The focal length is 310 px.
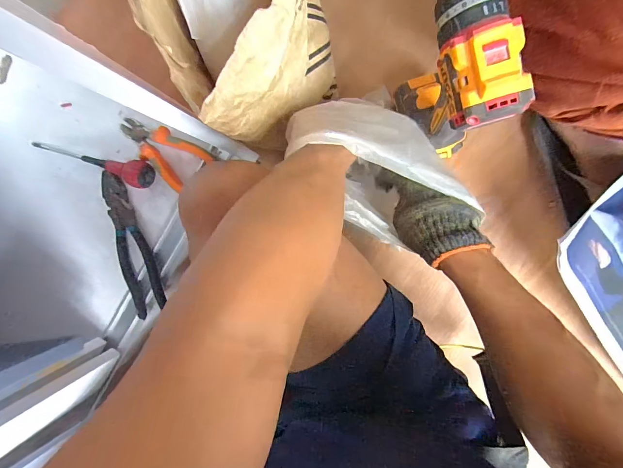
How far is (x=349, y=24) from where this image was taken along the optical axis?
0.505m

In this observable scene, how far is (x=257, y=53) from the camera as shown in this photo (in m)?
0.269

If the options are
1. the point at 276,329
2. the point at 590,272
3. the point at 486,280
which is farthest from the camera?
the point at 590,272

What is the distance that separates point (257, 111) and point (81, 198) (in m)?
0.394

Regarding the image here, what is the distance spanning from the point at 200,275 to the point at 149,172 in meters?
0.370

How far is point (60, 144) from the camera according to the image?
52.2 cm

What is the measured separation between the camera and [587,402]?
0.812 ft

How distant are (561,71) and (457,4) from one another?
111 mm

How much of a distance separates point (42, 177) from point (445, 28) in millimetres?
646

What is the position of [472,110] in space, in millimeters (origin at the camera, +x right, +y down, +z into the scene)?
(132, -100, 251)

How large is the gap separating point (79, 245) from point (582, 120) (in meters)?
0.718

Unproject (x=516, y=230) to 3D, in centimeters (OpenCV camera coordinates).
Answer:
(32.4, -0.6, 48.6)

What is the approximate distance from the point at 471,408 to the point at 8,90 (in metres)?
0.854

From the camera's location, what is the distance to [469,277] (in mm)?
311

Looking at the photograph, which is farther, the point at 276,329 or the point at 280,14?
the point at 280,14

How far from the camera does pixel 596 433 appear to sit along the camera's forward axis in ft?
0.787

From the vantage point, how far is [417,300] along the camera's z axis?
0.509 meters

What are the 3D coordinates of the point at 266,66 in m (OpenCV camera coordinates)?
(-0.040, -0.151, 0.277)

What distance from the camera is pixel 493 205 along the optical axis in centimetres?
49.2

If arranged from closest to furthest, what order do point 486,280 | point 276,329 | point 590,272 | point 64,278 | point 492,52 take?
point 276,329
point 492,52
point 486,280
point 590,272
point 64,278

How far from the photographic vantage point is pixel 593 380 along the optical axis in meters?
0.249

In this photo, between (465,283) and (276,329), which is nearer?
(276,329)
